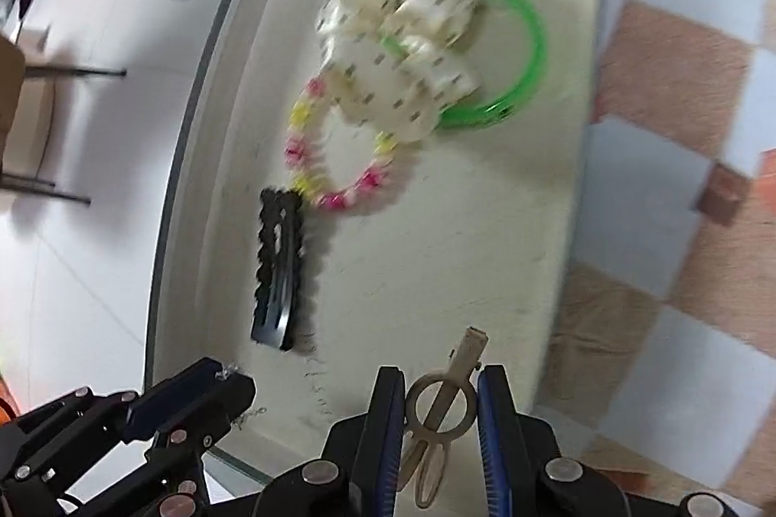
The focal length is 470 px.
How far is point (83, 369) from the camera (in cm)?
127.5
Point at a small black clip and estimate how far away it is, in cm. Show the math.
Pixel: (278, 275)
Edge pixels: (273, 346), (283, 190)
Size in pixels = √((283 - 273)² + (346 - 190)²) = 156 px
Physical size ≈ 7.9 cm
Distance = focal length · physical size / size in pixels = 470 · 7.9 / 156 = 23.8 cm
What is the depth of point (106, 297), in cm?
120.7
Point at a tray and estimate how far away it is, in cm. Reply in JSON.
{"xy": [464, 244], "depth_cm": 20.7}
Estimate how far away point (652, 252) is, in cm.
18.3
